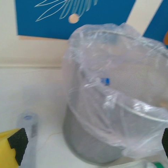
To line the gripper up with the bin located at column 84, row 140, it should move 2.0cm to the left and 19.9cm down.
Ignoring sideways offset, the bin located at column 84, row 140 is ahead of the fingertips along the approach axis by 17.4cm.
